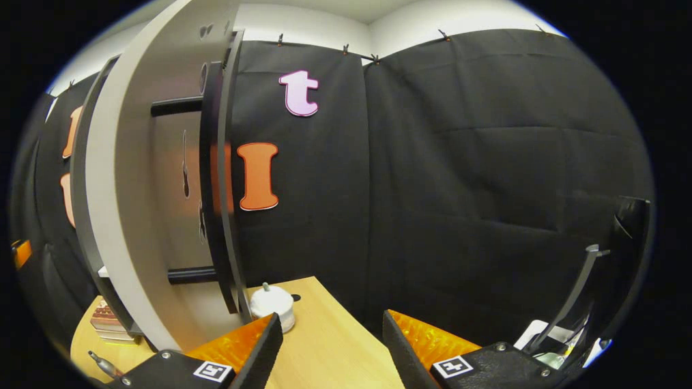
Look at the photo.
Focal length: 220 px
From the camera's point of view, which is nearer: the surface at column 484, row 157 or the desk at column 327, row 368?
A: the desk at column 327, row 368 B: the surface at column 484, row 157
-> A
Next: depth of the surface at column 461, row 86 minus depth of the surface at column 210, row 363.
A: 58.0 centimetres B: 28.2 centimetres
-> A
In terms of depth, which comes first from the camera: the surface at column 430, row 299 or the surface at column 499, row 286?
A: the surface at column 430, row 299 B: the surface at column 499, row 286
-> B
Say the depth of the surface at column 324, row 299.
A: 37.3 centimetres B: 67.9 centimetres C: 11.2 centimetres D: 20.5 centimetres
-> B
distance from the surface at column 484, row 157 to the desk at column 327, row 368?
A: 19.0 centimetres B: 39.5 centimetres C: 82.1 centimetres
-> C
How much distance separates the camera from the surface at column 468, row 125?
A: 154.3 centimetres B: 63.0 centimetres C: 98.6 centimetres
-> B
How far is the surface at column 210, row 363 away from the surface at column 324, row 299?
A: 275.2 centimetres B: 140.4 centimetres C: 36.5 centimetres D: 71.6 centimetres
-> D
